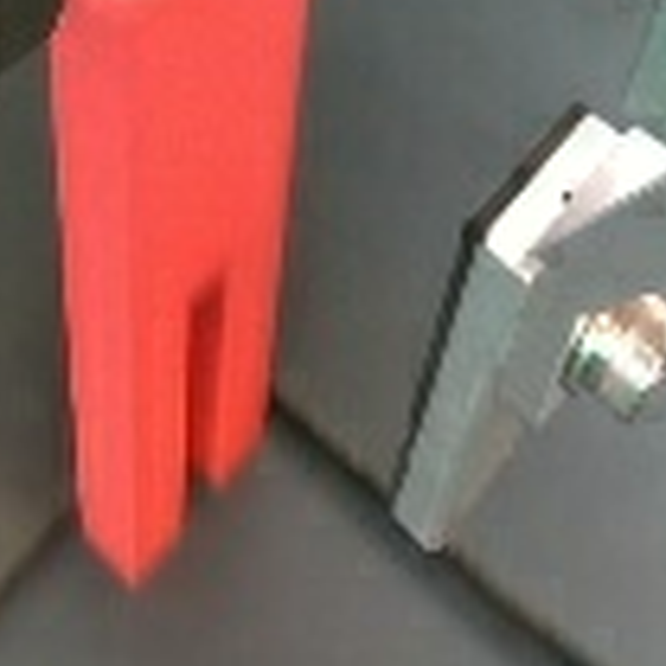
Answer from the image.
| depth at the spot at (x=214, y=291) | 27.9 centimeters |
| camera proximity the spot at (x=304, y=560) vs the spot at (x=80, y=54) | The spot at (x=80, y=54) |
| camera range to the spot at (x=630, y=457) | 29.7 centimeters |
| depth at the spot at (x=137, y=432) | 26.3 centimeters |
| the spot at (x=105, y=496) depth | 28.6 centimeters |
